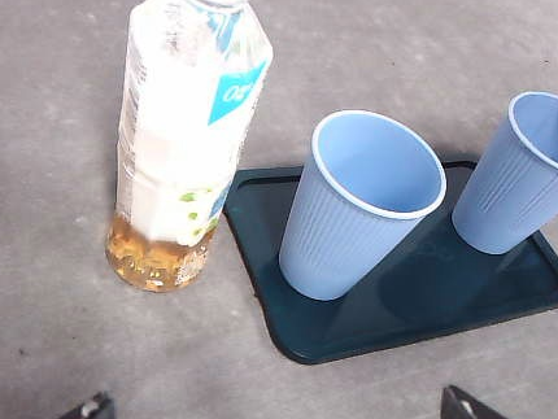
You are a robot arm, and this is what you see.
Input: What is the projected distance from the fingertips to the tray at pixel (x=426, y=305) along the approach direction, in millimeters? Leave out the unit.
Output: 284
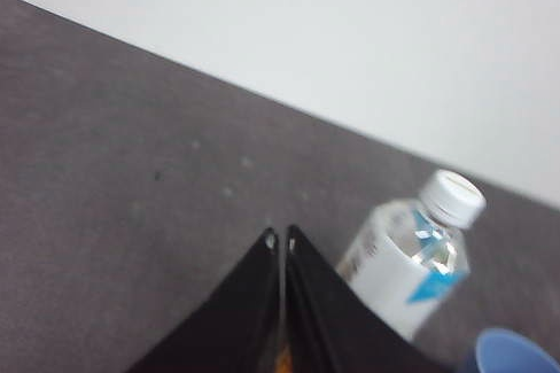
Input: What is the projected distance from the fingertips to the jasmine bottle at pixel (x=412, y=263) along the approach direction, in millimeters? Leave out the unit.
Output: 139
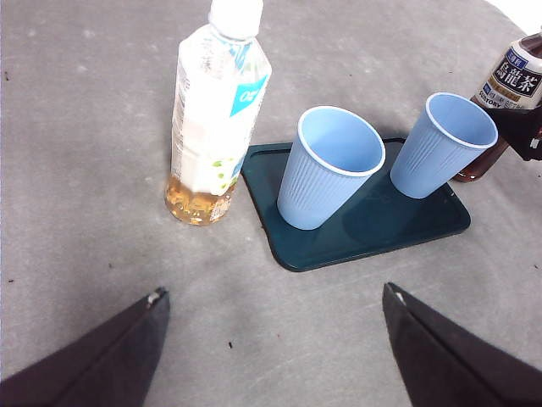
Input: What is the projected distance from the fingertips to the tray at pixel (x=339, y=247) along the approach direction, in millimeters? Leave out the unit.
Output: 255
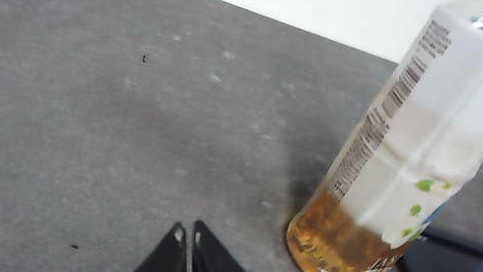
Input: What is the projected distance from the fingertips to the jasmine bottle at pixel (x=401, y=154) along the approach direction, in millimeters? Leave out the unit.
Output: 110
